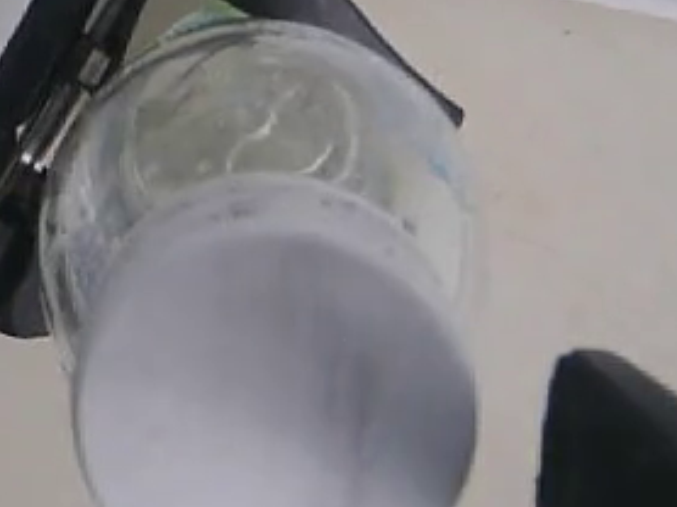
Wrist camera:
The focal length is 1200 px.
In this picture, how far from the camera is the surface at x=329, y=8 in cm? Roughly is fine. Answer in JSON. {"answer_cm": 23}
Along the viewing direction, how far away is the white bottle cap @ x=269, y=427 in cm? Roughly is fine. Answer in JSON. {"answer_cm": 10}
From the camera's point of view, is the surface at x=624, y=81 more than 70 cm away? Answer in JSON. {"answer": false}
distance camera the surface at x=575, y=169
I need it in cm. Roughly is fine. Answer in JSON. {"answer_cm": 35}
